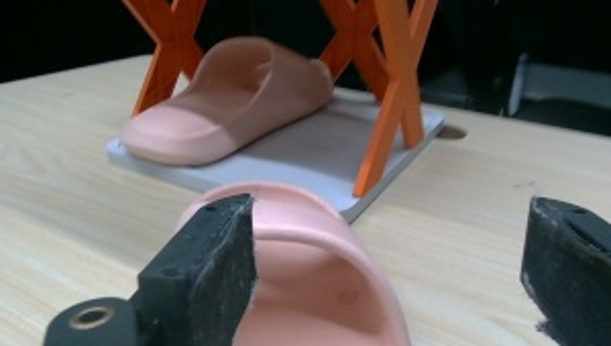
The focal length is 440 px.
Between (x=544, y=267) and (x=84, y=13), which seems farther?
(x=84, y=13)

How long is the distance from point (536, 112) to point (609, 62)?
258 millimetres

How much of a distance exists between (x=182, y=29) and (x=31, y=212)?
21.6cm

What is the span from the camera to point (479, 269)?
10.09 inches

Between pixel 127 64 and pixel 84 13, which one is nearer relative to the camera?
pixel 127 64

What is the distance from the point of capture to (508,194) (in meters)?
0.341

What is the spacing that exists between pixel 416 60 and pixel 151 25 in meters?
0.238

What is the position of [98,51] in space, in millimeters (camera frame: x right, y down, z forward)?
(-611, -360, 1403)

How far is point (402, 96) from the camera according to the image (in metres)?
0.335

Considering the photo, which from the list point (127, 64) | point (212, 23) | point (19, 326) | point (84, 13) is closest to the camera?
point (19, 326)

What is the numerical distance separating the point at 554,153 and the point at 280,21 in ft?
4.785

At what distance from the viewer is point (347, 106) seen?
0.506m

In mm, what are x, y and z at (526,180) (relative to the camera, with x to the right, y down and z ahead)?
(190, 6, 362)

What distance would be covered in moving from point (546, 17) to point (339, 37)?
65.1 cm

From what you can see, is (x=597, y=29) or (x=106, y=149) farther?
(x=597, y=29)

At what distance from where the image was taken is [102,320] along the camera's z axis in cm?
6.4

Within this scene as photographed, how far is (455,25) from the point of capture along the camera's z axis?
82.48 inches

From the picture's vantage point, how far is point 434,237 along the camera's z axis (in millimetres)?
288

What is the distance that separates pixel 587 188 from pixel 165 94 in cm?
39.4

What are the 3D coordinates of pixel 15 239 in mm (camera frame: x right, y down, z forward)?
(-183, 43, 297)

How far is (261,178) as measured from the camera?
0.343 metres

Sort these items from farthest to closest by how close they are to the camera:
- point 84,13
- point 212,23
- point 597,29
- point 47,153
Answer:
point 212,23 > point 84,13 > point 597,29 > point 47,153

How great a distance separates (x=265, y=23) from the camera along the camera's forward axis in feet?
5.753
